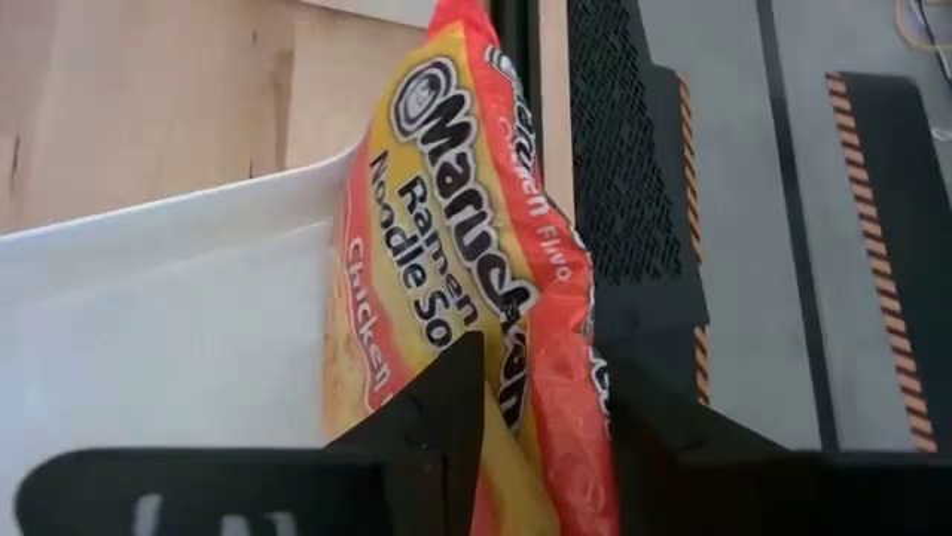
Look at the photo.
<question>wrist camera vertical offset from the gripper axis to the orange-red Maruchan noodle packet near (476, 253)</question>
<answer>up by 2.3 cm</answer>
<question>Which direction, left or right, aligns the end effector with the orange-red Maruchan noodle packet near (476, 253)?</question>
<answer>left</answer>
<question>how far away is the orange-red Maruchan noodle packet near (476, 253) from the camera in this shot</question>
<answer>approximately 10.3 cm</answer>
